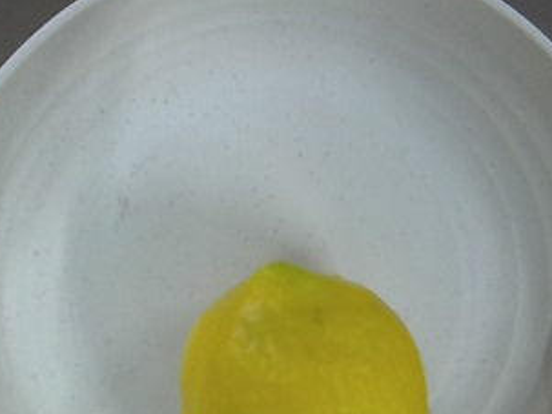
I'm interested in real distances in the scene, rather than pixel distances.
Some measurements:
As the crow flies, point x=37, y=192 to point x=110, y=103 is 3 cm.
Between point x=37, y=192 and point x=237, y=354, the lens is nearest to point x=237, y=354.
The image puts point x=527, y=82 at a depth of 23 cm.
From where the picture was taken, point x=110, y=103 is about 23 cm away.
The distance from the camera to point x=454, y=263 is 25 cm.
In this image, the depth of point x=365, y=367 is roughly 20 cm.
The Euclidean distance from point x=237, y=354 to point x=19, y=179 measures 8 cm.
